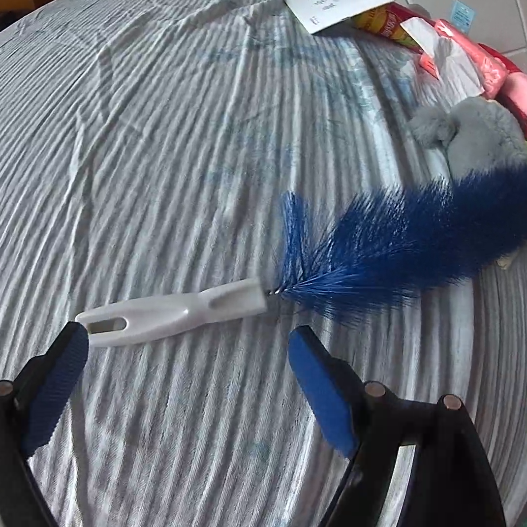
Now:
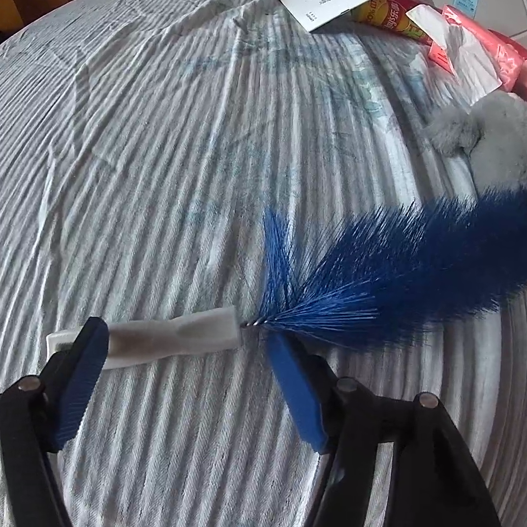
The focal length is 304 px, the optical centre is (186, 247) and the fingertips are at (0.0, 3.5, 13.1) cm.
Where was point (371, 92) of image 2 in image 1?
[363, 90]
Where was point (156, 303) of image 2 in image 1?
[180, 240]
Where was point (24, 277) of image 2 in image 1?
[56, 220]
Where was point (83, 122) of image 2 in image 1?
[109, 95]
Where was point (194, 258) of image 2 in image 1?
[213, 207]
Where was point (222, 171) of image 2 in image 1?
[235, 142]
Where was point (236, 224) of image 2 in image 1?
[248, 183]
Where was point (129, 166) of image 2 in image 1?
[154, 133]
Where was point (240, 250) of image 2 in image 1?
[251, 203]
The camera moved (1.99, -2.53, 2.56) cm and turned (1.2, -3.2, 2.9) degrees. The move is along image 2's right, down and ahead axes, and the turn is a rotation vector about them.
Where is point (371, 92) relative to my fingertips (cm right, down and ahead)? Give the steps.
Same point in image 1: (363, 90)
Lens distortion: too large to triangulate
Estimated depth ~ 18.7 cm
Right of the camera ~ 14.9 cm
Down from the camera ~ -12.4 cm
Offset = (right, down, depth) - fingertips = (14.9, -12.4, 18.7) - (0.0, 3.5, 13.1) = (14.9, -15.9, 5.6) cm
Between the fingers? no
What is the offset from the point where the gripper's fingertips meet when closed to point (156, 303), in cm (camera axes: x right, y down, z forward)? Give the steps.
Same point in image 1: (180, 240)
Lens distortion: small
Corrected for the turn = (180, 240) rotated by (-1.2, 3.2, -2.9) degrees = (197, 246)
Parallax in y = 246 - 303 = -57 px
Pixels from centre = 246 - 247 = -1 px
Depth = (focal length * move down - pixels from centre * move ahead) / parallax = (304 * (-2.53) - (-1) * 2.56) / (-57) = (-769.12 - (-2.56)) / (-57) = -766.56 / (-57) = 13.4 cm
Right of the camera = (x - centre x) * depth / focal length = (156 - 186) * 13.4 / 304 = -1.3 cm
Down from the camera = (y - centre y) * depth / focal length = (303 - 247) * 13.4 / 304 = 2.5 cm
Offset = (right, down, depth) - fingertips = (-1.3, 2.5, 13.4) - (0.0, 3.5, 13.1) = (-1.3, -1.0, 0.3) cm
Between the fingers? maybe
